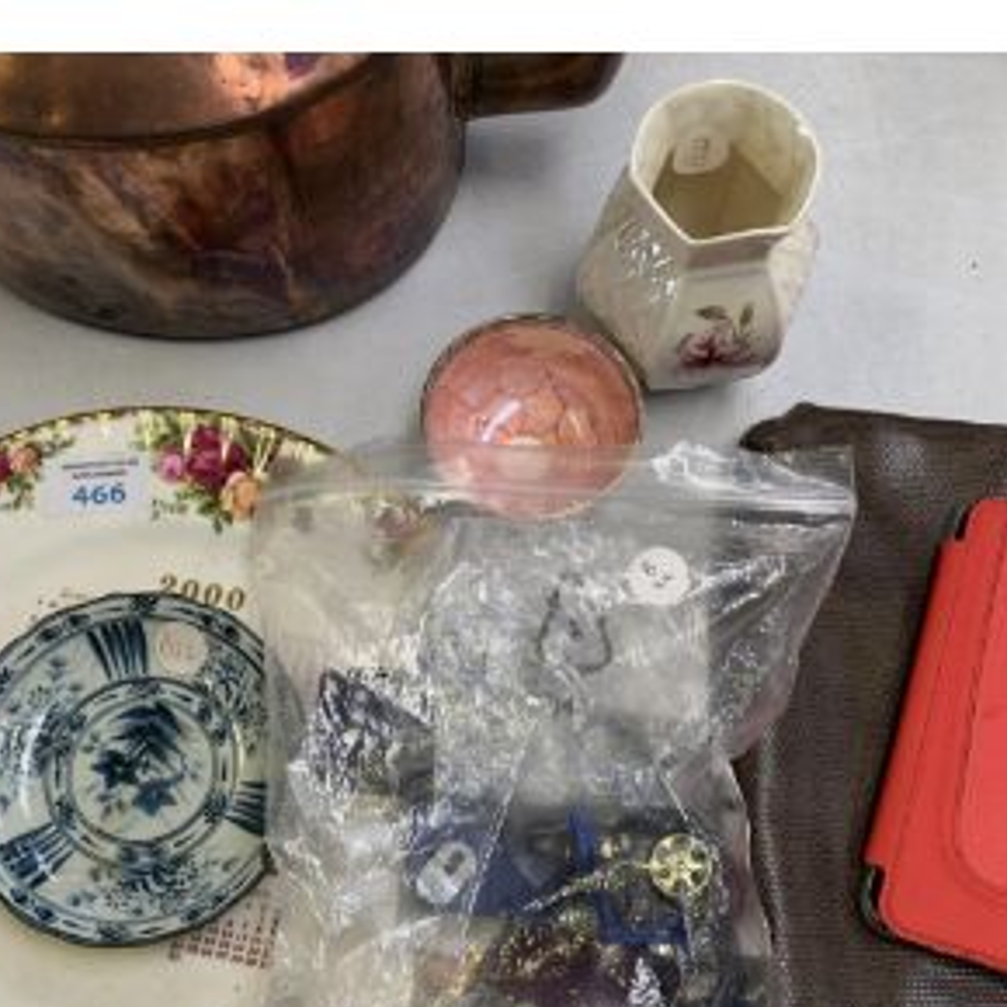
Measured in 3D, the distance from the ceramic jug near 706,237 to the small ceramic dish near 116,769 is 0.267 m.
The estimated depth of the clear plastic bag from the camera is 0.619 m.
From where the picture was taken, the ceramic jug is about 0.661 m away.
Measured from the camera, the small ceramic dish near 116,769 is 0.646 m away.
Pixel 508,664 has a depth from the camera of 0.644 m.
